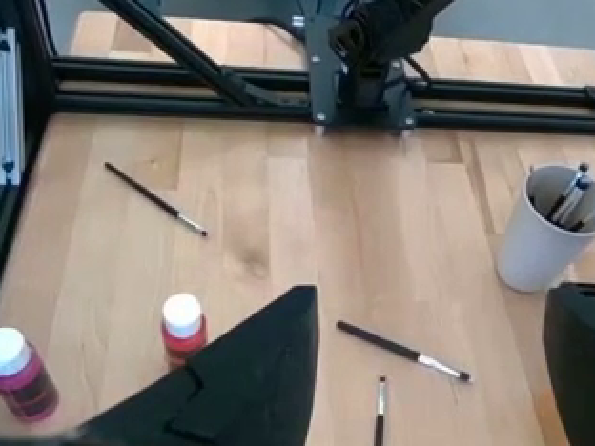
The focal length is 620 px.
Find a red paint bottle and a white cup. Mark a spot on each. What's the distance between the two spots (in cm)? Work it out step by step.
Red paint bottle: pixel (12, 363), depth ≈ 41.4 cm
White cup: pixel (542, 248), depth ≈ 57.7 cm
Gap in the image plane ≈ 40.5 cm
Depth gap = 57.7 - 41.4 = 16.3 cm
Straight-line distance = √(gap in the image plane² + depth gap²) = √(40.5² + 16.3²) = 43.7 cm
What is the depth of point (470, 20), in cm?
249.5
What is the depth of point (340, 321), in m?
0.583
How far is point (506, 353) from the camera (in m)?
0.595
